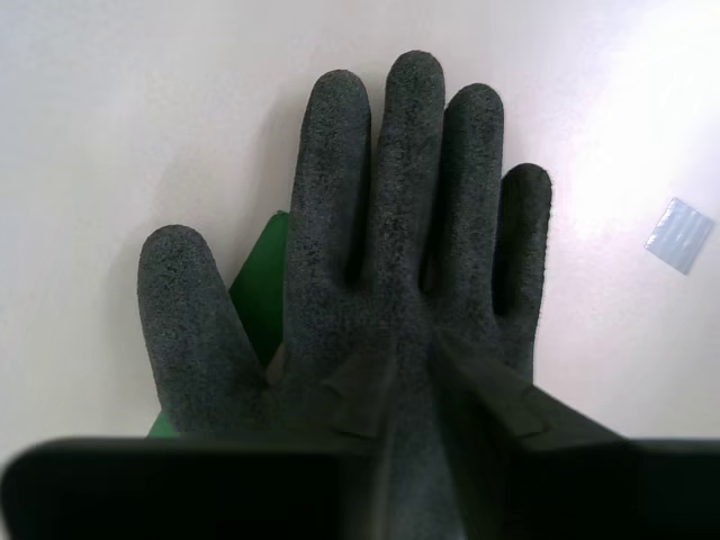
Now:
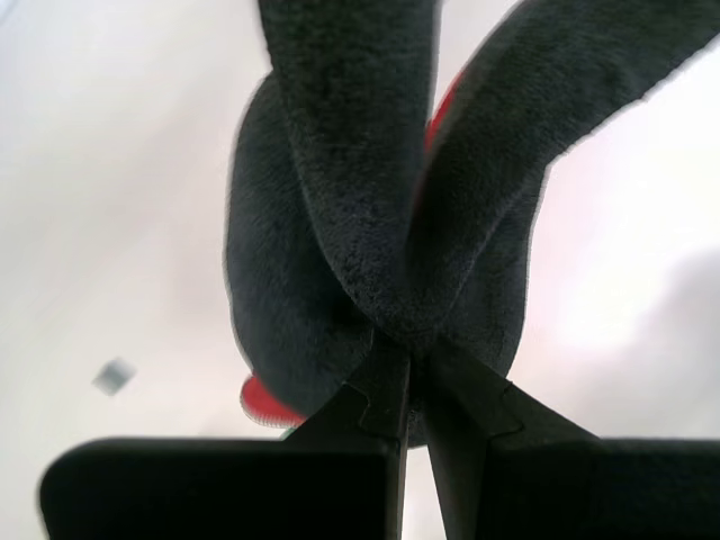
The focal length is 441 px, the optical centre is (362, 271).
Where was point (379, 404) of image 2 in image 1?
on the gripper
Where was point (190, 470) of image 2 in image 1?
on the gripper
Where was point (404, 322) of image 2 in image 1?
moved
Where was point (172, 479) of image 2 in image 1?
on the gripper
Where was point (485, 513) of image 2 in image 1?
on the gripper
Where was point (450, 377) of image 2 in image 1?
on the gripper
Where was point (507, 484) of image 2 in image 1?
on the gripper
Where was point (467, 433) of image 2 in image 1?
on the gripper
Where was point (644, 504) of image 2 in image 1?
on the gripper
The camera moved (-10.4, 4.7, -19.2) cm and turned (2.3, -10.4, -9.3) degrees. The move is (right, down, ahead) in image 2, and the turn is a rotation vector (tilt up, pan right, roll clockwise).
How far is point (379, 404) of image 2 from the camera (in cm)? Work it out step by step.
In image 1: it moves with the camera, so can't triangulate
Depth ≈ 6.5 cm
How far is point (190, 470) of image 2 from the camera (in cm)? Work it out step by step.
In image 1: it moves with the camera, so can't triangulate
Depth ≈ 3.3 cm
